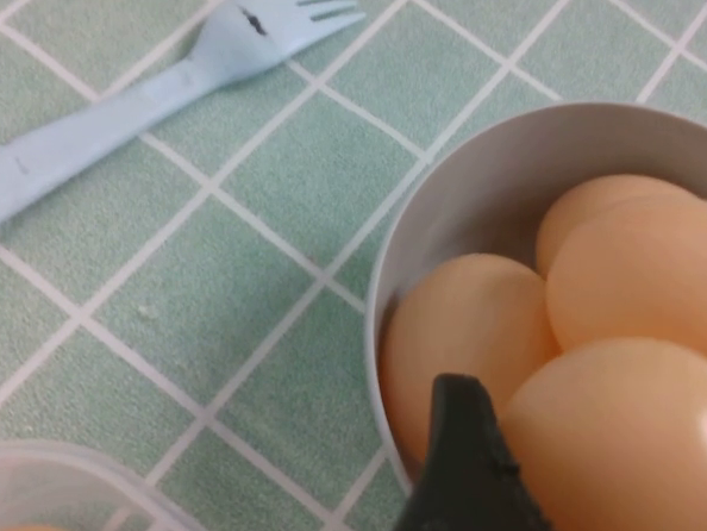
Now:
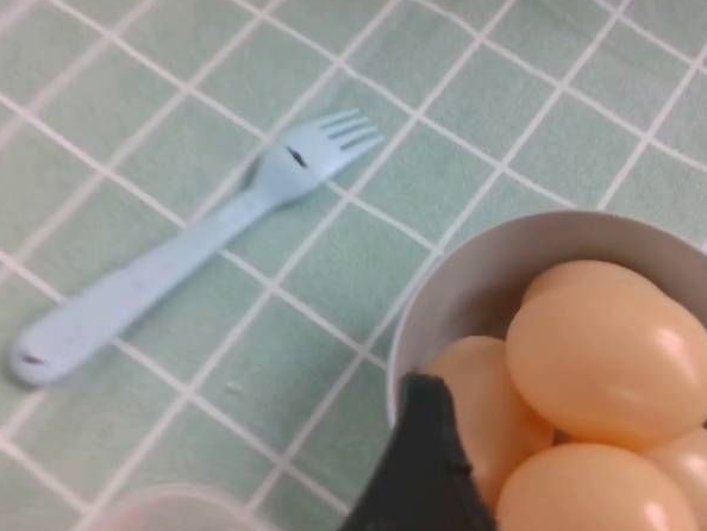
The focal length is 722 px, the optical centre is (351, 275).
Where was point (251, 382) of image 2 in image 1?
[172, 307]
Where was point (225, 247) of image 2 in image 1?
[149, 130]
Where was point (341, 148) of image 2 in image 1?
[311, 19]
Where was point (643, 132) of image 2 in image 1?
[673, 41]
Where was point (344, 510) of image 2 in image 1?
[284, 482]
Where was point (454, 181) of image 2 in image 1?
[450, 77]
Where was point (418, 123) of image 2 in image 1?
[409, 3]
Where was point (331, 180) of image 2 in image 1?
[296, 61]
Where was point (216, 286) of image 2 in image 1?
[132, 179]
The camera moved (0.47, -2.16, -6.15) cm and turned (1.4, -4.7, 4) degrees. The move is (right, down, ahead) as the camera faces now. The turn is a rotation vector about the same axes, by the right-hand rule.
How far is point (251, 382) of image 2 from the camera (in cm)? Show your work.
Same point in image 1: (172, 307)
Lens distortion: small
With the camera's turn undone = (172, 307) rotated by (-1.4, 4.7, -4) degrees = (237, 334)
Parallax in y = 334 - 382 = -48 px
Pixels from centre = 334 - 275 = 59 px
Depth = (focal length * move down - pixels from centre * move ahead) / parallax = (722 * (-2.16) - 59 * (-6.15)) / (-48) = (-1559.52 - (-362.85)) / (-48) = -1196.67 / (-48) = 24.9 cm
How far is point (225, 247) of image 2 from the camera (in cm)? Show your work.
Same point in image 1: (149, 130)
Lens distortion: small
With the camera's turn undone = (149, 130) rotated by (-1.4, 4.7, -4) degrees = (204, 163)
Parallax in y = 163 - 247 = -84 px
Pixels from centre = 163 - 275 = -112 px
Depth = (focal length * move down - pixels from centre * move ahead) / parallax = (722 * (-2.16) - (-112) * (-6.15)) / (-84) = (-1559.52 - 688.8) / (-84) = -2248.32 / (-84) = 26.8 cm
